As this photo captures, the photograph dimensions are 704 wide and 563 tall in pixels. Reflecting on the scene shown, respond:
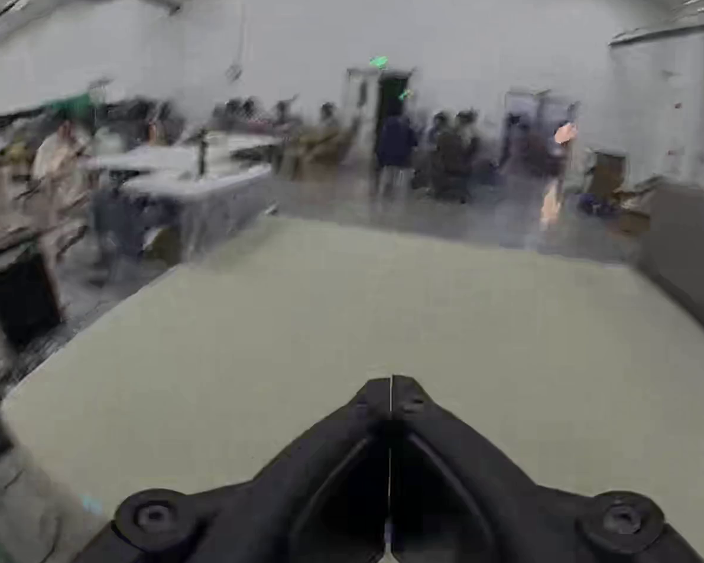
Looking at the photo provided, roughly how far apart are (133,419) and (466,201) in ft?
15.428

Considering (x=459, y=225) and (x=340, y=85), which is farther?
(x=340, y=85)

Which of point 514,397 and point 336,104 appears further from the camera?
point 336,104

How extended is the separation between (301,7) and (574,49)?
6.198 metres

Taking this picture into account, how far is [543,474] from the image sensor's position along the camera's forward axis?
1.616 ft

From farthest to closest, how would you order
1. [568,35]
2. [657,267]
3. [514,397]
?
[568,35]
[657,267]
[514,397]

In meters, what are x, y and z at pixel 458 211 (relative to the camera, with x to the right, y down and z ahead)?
(1.353, -0.877, 4.048)

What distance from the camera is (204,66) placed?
6.679m

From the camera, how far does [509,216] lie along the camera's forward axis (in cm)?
410.0

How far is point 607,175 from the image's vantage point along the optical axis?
4.354 m

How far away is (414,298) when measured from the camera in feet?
3.471

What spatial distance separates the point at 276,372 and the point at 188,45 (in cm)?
924.4

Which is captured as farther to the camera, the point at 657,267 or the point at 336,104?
the point at 336,104

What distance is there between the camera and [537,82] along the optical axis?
5531 millimetres

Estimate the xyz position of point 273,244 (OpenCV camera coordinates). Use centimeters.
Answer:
(-32.5, -14.5, 136.4)

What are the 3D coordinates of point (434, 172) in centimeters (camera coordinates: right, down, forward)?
(112.2, -149.3, 435.3)

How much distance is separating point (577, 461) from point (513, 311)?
0.574 meters

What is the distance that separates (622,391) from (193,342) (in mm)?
1083

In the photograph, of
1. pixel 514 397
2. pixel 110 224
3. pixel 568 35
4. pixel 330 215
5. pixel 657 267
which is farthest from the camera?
pixel 568 35

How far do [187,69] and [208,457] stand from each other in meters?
9.286

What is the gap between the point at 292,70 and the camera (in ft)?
21.038

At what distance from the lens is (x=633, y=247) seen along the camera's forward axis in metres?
3.328

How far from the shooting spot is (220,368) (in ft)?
2.365
